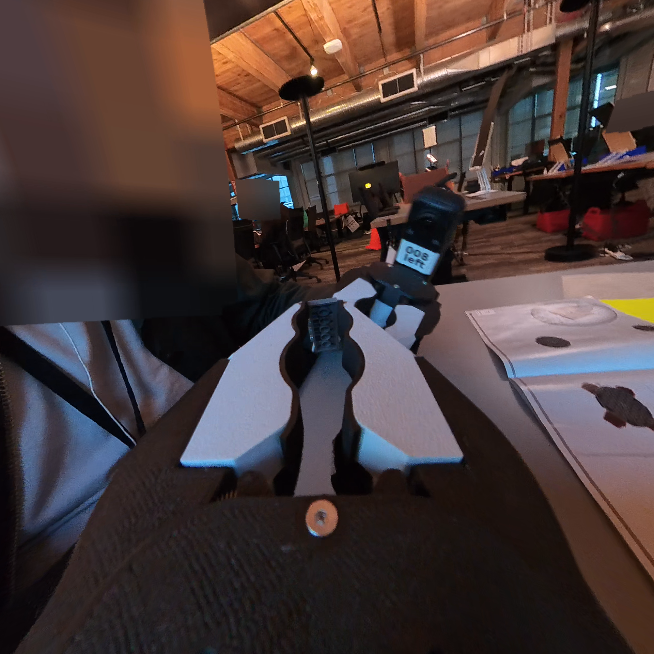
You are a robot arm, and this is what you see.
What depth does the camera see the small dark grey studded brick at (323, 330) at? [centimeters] ~16.3 cm
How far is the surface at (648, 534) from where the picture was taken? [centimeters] ~15.5 cm
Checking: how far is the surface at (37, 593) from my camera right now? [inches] ~6.9 in
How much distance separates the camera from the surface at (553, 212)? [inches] ~136.5 in
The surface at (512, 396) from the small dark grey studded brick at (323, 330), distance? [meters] ~0.225 m
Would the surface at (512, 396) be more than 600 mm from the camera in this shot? no
